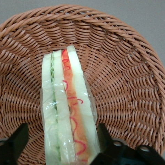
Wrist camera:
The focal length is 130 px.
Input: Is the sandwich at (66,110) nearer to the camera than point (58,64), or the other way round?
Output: the sandwich at (66,110)
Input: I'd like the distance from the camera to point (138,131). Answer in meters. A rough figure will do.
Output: ~0.22 m
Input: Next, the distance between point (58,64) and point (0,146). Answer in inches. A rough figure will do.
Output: ~4 in
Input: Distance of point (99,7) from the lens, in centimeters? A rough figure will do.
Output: ~21 cm
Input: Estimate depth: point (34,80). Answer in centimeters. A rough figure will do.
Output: ~21 cm
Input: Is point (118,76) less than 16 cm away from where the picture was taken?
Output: no
